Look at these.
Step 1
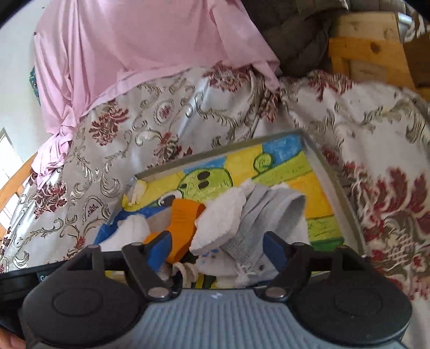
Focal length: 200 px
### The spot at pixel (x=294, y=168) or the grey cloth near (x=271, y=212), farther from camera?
Comparing how far the spot at pixel (x=294, y=168) and the grey cloth near (x=271, y=212) are from the camera, the farther is the spot at pixel (x=294, y=168).

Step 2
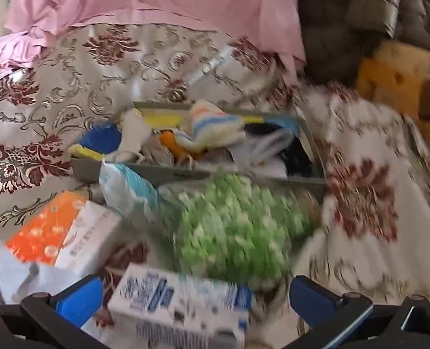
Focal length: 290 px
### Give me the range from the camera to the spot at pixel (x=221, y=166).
Along the camera's viewing axis, the spot at pixel (x=221, y=166) is 38.3 cm out.

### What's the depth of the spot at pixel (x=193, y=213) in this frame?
Along the camera's viewing axis, the spot at pixel (x=193, y=213) is 28.1 cm out.

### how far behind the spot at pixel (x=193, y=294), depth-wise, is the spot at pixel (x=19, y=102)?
With the spot at pixel (x=193, y=294) set to zero depth, the spot at pixel (x=19, y=102) sits at 32.6 cm.

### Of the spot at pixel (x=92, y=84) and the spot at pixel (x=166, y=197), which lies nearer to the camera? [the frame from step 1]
Of the spot at pixel (x=92, y=84) and the spot at pixel (x=166, y=197), the camera is closer to the spot at pixel (x=166, y=197).

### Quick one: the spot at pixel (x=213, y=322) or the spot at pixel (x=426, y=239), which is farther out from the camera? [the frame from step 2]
Between the spot at pixel (x=213, y=322) and the spot at pixel (x=426, y=239), the one that lies farther from the camera is the spot at pixel (x=426, y=239).

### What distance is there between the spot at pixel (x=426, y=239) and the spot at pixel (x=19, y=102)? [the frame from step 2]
Between the spot at pixel (x=426, y=239) and the spot at pixel (x=19, y=102), the distance is 78.0 cm.

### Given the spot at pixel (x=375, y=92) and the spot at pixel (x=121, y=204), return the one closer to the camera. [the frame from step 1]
Comparing the spot at pixel (x=375, y=92) and the spot at pixel (x=121, y=204), the smaller distance from the camera belongs to the spot at pixel (x=375, y=92).

